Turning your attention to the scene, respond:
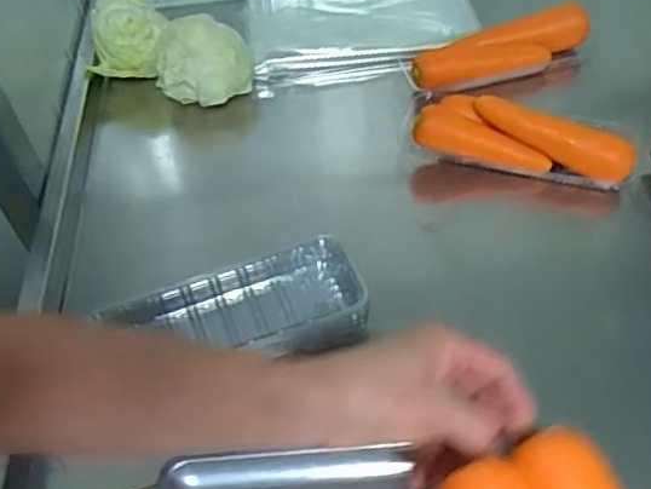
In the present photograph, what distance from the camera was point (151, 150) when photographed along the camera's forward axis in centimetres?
120.1

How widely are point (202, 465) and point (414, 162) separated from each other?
450 mm

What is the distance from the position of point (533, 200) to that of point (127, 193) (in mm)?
797

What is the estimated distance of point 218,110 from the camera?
82.7 centimetres

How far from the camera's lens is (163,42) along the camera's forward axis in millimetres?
777

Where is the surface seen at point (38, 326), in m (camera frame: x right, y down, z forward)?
(-0.152, 0.043, 0.367)

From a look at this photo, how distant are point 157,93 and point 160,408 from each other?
0.574 meters

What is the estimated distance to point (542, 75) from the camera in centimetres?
84.9

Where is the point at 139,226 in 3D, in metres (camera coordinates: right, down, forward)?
(-0.347, -0.033, 1.297)

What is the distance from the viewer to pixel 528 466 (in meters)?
0.345

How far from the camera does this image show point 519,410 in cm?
39.2

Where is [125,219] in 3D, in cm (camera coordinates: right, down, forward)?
(-37.8, -4.7, 131.2)

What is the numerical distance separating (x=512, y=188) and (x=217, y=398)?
48.8 centimetres

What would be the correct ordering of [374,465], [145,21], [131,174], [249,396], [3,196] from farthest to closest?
[131,174]
[145,21]
[3,196]
[374,465]
[249,396]

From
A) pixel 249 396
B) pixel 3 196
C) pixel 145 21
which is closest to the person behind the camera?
pixel 249 396

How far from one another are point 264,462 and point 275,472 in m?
0.011

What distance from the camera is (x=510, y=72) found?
0.816m

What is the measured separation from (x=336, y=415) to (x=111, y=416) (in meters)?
0.118

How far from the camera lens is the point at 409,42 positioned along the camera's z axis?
90.0 centimetres

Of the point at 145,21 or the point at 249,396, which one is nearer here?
the point at 249,396

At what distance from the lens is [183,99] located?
81.4 cm

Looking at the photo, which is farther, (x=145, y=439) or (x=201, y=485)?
(x=201, y=485)

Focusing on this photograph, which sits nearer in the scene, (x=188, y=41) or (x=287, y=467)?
(x=287, y=467)
